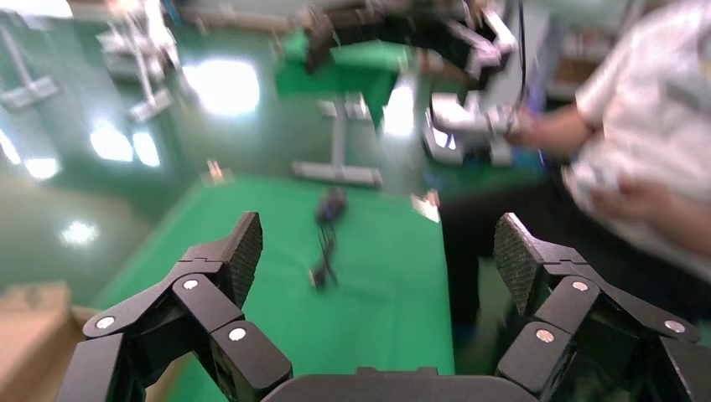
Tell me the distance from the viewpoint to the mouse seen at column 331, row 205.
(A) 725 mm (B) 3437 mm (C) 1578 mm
A

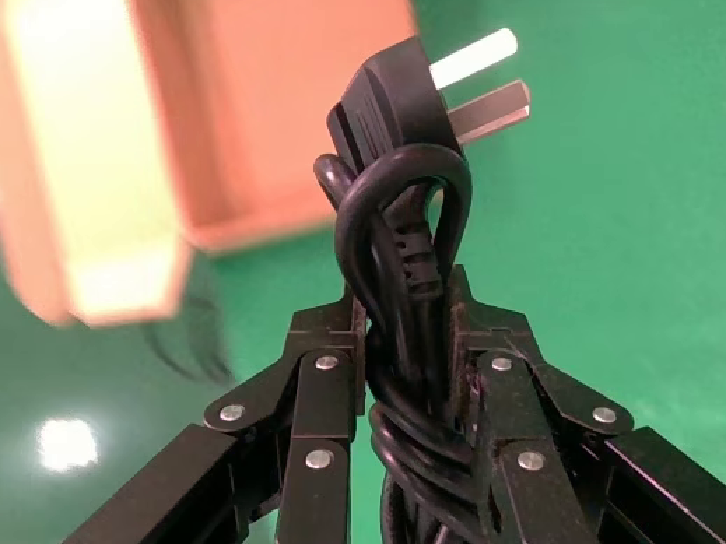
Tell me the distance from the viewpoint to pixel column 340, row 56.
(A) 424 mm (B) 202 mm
A

